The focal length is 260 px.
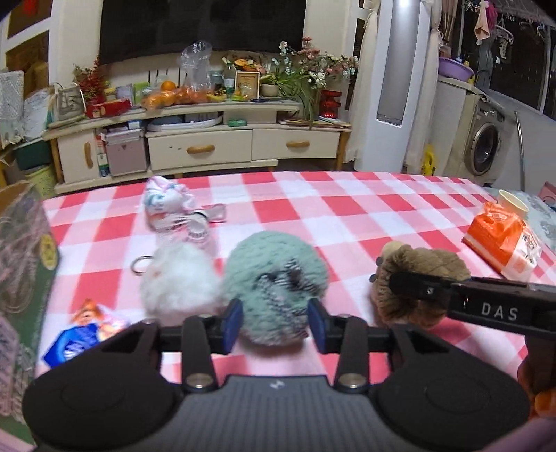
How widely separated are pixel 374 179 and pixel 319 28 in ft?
4.555

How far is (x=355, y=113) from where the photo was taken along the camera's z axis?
1.320m

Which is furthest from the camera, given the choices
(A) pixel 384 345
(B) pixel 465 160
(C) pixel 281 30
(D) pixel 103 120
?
(B) pixel 465 160

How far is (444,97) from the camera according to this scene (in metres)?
1.364

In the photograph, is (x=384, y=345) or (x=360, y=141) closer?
(x=384, y=345)

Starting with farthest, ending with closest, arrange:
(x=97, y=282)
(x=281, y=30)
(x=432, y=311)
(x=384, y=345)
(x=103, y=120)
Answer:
(x=281, y=30), (x=103, y=120), (x=97, y=282), (x=432, y=311), (x=384, y=345)

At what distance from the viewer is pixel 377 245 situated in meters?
0.297

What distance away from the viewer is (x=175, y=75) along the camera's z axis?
1141 millimetres

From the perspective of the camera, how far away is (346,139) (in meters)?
1.406

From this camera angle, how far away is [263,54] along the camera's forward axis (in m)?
1.222

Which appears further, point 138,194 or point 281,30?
point 281,30

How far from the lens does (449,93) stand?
1.321 metres

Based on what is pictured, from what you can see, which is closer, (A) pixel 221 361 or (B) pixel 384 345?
(B) pixel 384 345

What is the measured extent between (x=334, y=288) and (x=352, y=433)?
0.191 m

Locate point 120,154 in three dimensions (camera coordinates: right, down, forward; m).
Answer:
(-0.763, -0.431, 1.044)

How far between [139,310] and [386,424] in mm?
203

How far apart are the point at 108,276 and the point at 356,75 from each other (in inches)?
62.90

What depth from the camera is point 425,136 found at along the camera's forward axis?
1.279 m

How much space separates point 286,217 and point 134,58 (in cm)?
142.1

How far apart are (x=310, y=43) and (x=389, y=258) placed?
1610 mm

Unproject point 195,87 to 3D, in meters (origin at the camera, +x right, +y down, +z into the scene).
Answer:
(-0.398, -0.755, 1.052)

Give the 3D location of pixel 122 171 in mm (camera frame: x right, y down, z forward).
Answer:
(-778, -358, 1097)

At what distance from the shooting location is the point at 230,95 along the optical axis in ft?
3.903
